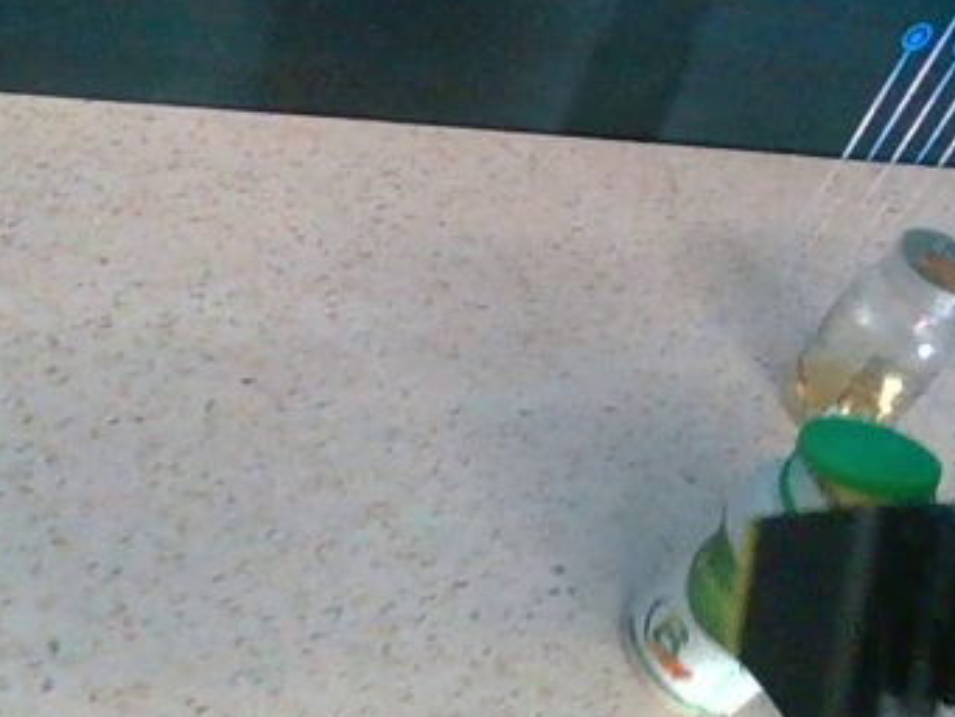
Q: my fingertips and the bottle at [880, 348], less than 25cm apart? Write 1 for yes and 0 for no.
A: 0
Q: my fingertips and the bright green cap at [855, 455], less than 19cm apart? Write 1 for yes and 0 for no.
A: 0
